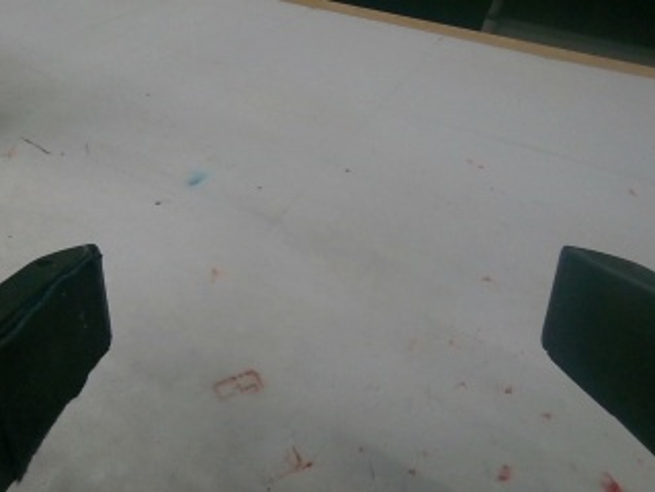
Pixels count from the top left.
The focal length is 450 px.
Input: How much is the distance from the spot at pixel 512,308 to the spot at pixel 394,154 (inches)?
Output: 4.0 inches.
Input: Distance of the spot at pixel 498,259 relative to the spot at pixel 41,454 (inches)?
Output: 6.6 inches.
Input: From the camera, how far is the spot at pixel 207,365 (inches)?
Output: 5.3 inches.
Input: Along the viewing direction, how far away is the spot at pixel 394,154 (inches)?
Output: 9.2 inches.
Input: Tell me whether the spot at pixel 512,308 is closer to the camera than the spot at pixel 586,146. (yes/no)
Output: Yes.
